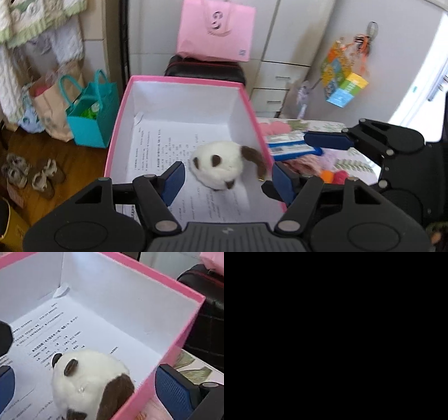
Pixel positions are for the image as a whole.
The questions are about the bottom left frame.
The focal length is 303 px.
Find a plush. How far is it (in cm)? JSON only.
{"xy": [91, 386], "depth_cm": 24.8}
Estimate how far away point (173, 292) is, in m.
0.33
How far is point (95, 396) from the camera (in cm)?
24.4
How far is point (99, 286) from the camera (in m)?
0.40
